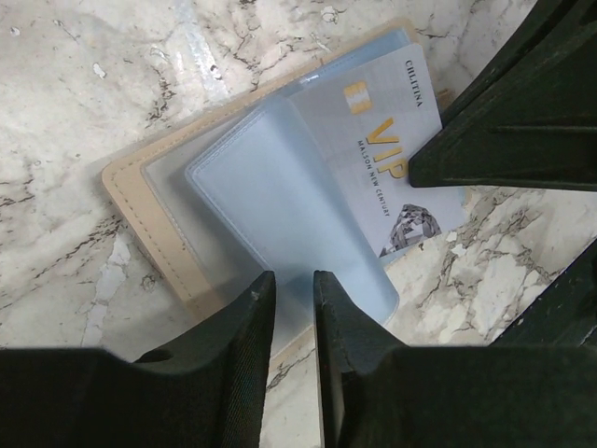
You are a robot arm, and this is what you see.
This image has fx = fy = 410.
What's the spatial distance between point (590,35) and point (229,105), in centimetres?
Roughly 12.6 cm.
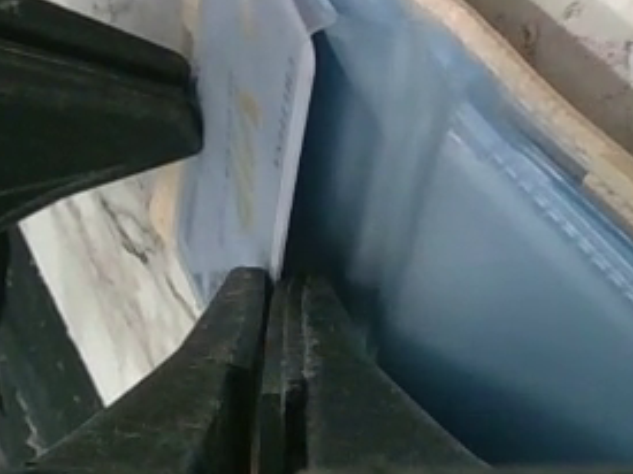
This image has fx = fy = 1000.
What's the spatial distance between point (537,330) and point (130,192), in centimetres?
Roughly 14.6 cm.
